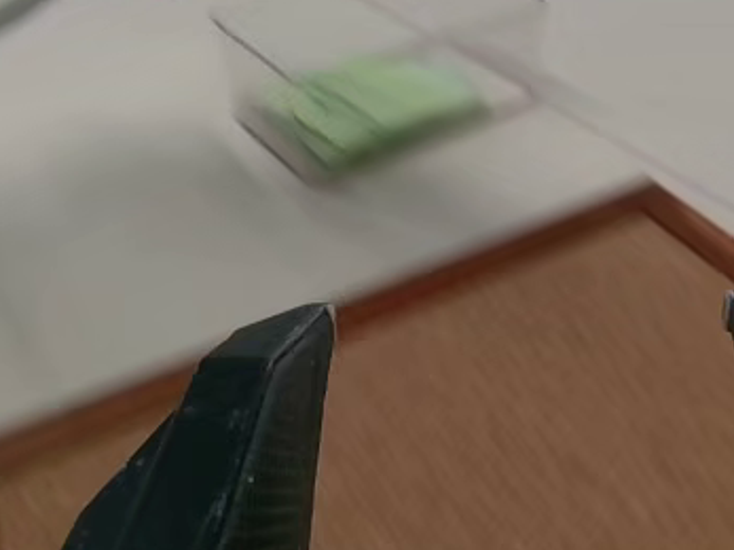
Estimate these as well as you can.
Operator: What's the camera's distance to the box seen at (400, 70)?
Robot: The depth is 434 mm.
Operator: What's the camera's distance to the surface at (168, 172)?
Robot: The depth is 405 mm.
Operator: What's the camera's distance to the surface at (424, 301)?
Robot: The depth is 303 mm.
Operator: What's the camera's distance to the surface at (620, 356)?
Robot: The depth is 275 mm.
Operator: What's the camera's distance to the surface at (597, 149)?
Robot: The depth is 390 mm.
